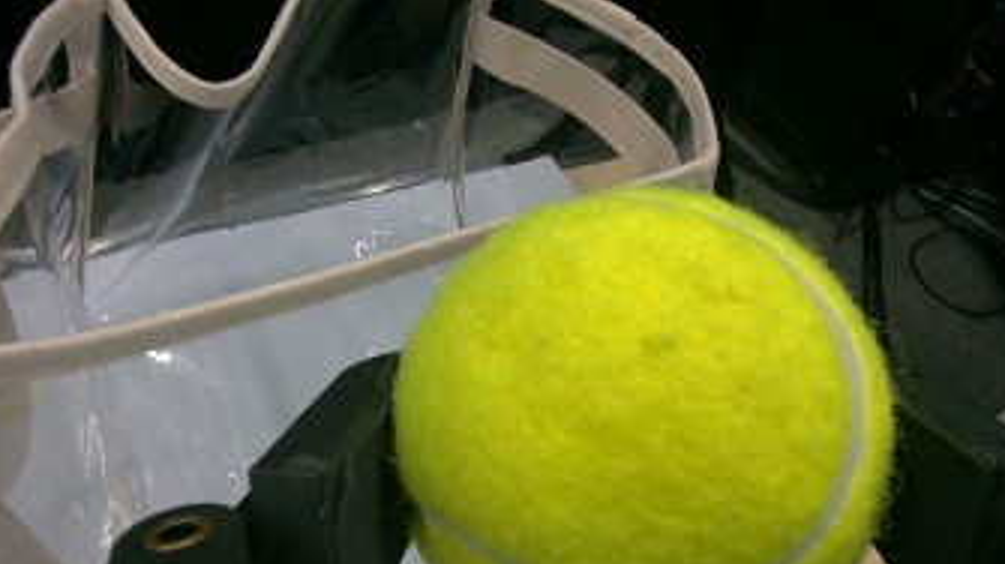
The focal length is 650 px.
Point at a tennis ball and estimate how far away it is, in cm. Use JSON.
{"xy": [643, 394], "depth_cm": 7.0}
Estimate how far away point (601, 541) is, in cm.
6.9
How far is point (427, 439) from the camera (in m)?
0.078
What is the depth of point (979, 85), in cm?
156.8
